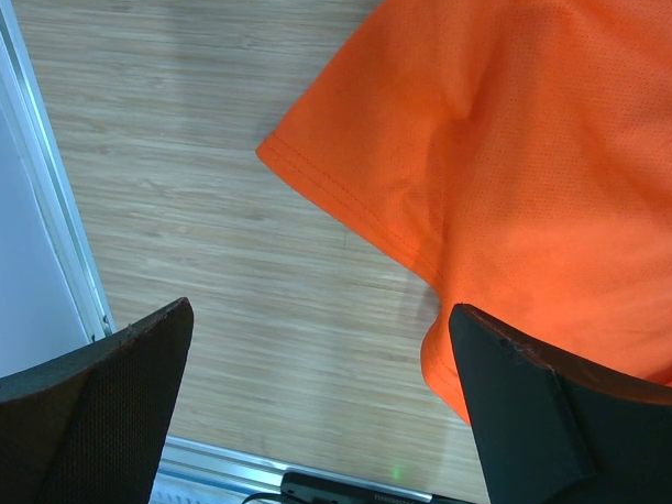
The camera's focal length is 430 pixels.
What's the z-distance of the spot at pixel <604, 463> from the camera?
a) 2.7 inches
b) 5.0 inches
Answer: a
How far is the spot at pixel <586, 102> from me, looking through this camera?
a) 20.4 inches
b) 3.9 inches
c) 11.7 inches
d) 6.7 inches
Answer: d
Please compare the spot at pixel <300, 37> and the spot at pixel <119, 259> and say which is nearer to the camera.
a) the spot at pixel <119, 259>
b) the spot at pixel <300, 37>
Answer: b
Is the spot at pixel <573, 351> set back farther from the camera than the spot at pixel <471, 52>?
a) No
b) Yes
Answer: b
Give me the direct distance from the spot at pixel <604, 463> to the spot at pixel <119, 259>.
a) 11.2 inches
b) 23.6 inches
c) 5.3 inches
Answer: a
